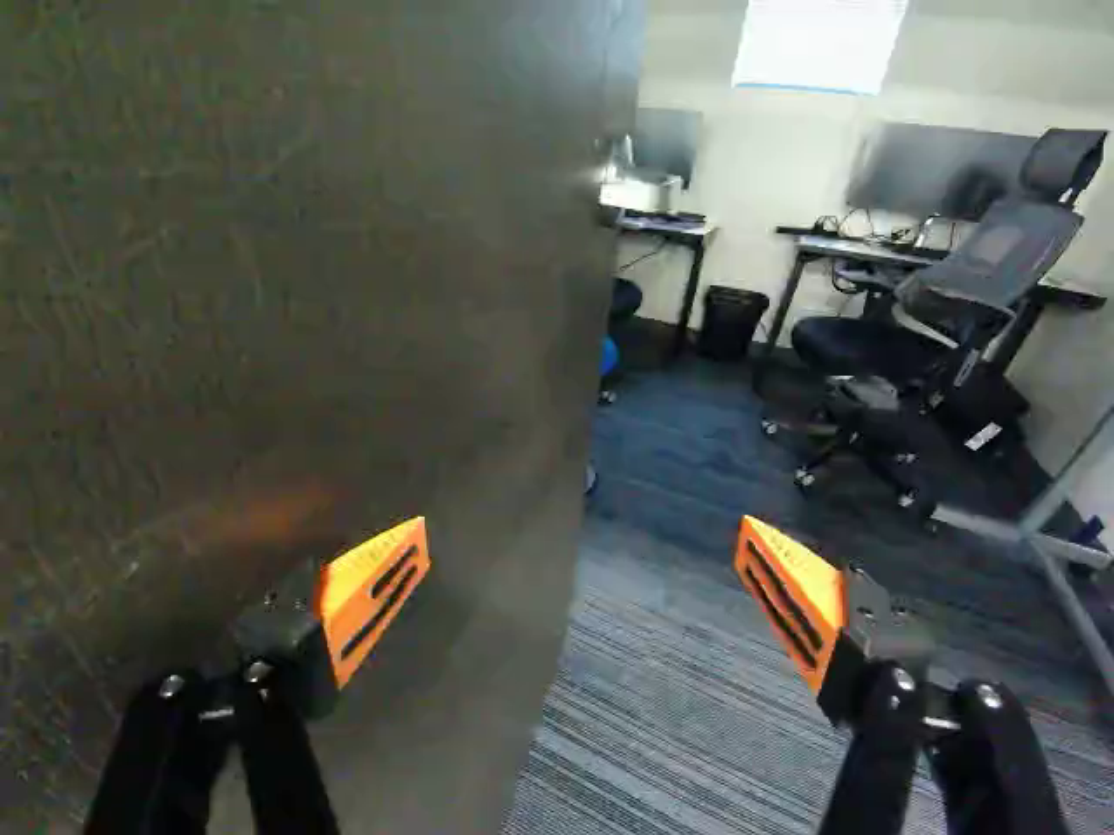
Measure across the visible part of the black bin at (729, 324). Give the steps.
Real size: about 31.9 cm
Edges: (704, 320), (756, 329)
Apparent size = sqrt((756 - 704)^2 + (329 - 320)^2) = 53 px
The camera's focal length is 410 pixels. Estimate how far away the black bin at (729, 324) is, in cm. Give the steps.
Depth = focal length * real size / apparent size = 410 * 31.9 / 53 = 246.8 cm
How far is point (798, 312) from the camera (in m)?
2.57
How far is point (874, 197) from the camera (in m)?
2.07
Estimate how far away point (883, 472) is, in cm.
170.6
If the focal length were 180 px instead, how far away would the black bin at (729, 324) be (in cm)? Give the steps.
Depth = focal length * real size / apparent size = 180 * 31.9 / 53 = 108.3 cm
